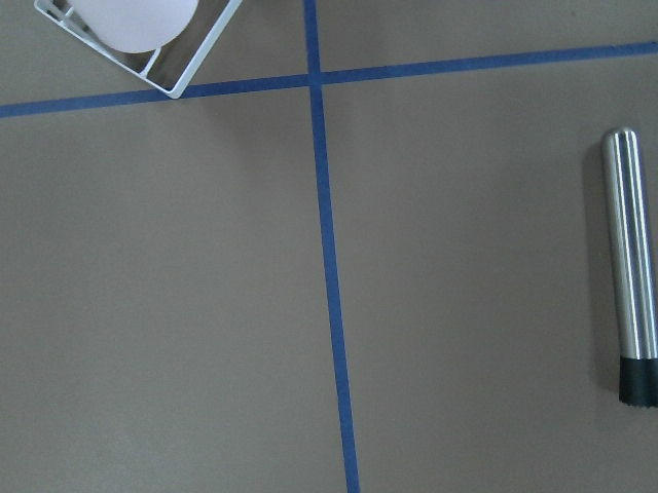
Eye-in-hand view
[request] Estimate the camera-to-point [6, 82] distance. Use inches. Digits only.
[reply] 15.1
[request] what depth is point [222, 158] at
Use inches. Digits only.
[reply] 14.8
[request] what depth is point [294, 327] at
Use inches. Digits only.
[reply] 14.8
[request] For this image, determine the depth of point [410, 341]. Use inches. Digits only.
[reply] 14.7
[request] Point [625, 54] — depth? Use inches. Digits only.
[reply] 14.4
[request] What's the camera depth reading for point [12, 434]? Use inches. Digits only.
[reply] 15.1
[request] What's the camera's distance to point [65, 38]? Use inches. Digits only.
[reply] 15.0
